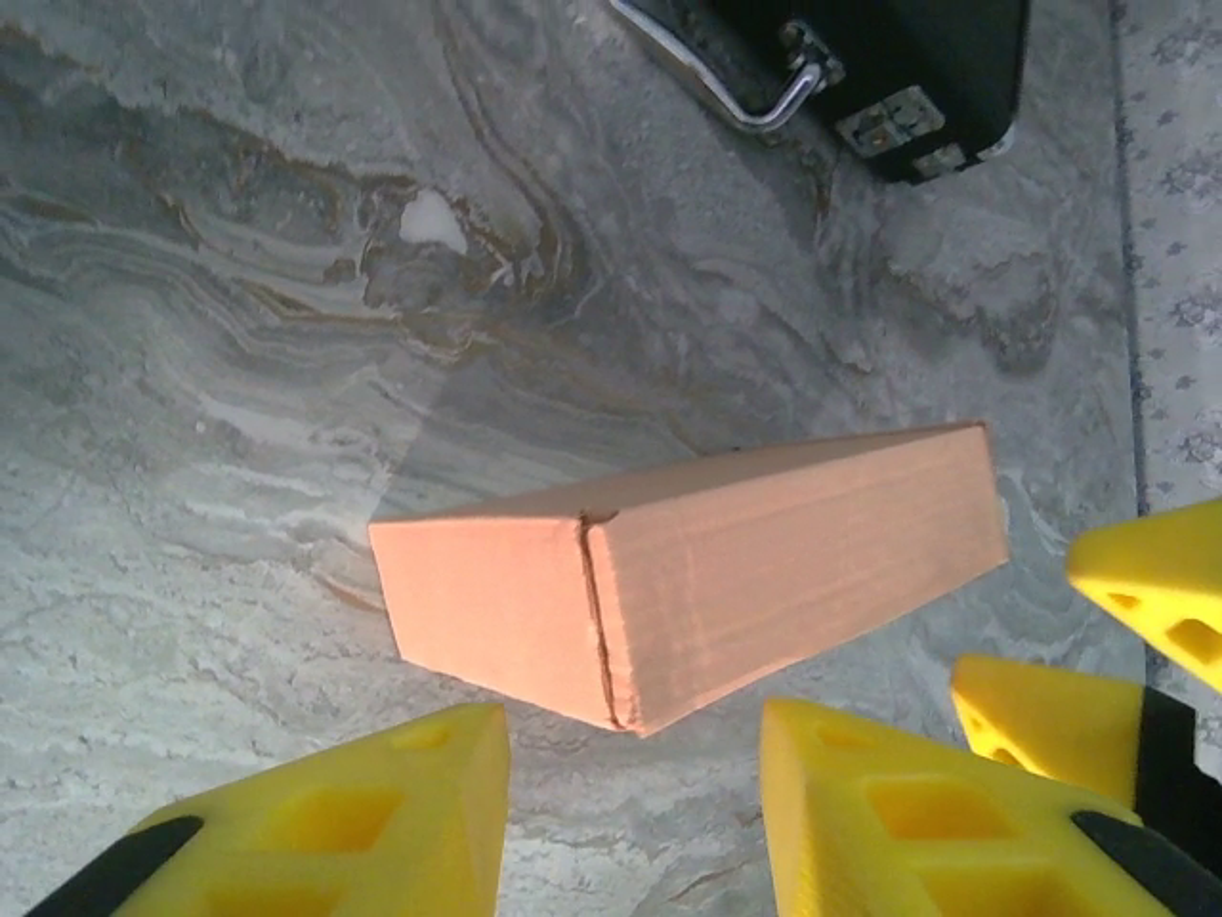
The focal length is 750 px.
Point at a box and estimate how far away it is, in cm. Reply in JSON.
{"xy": [617, 600], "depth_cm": 12.9}
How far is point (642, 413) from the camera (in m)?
0.273
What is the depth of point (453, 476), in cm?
22.6
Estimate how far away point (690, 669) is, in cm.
13.9
